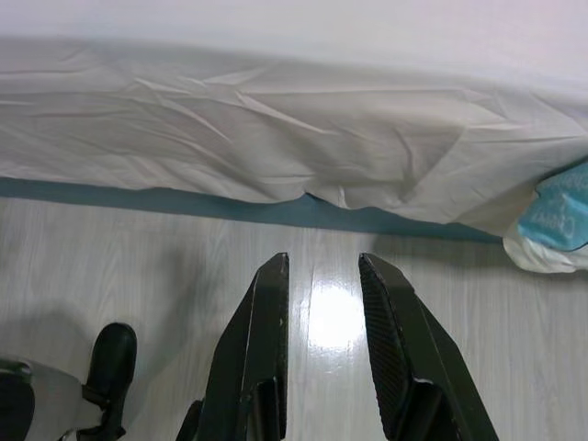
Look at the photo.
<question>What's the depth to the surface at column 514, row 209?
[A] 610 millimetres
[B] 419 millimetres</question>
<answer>[B] 419 millimetres</answer>
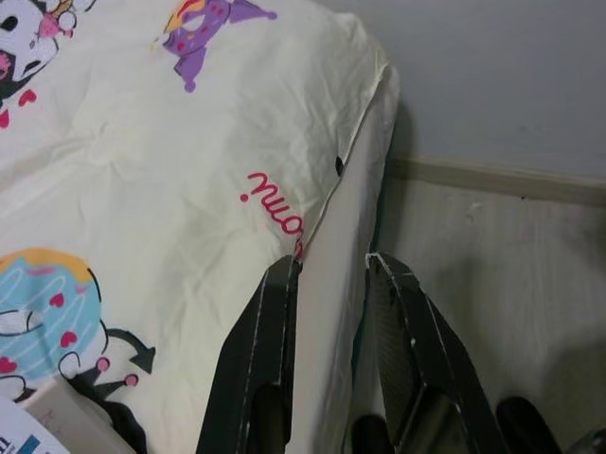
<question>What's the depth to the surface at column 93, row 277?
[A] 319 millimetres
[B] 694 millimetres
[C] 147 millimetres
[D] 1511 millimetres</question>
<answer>[A] 319 millimetres</answer>
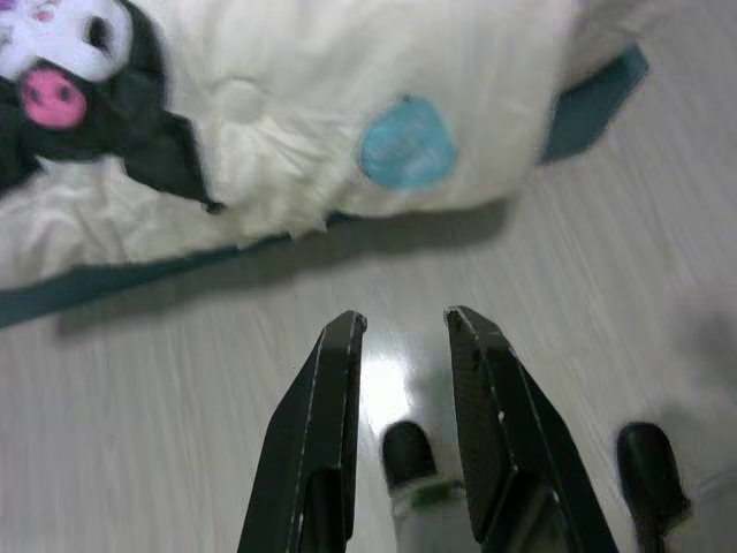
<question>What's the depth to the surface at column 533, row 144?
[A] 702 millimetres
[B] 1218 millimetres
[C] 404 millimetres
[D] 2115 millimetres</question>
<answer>[C] 404 millimetres</answer>
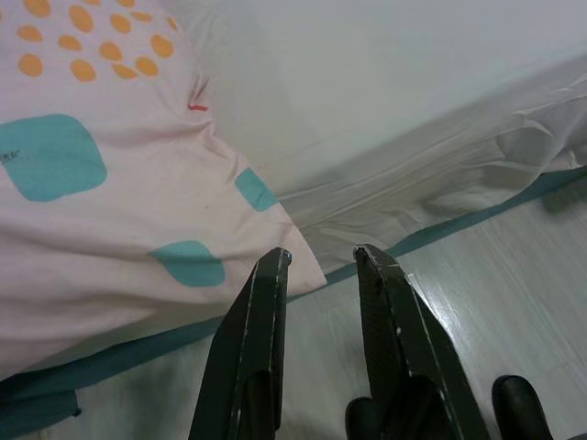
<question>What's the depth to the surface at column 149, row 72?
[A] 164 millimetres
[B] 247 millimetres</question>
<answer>[B] 247 millimetres</answer>
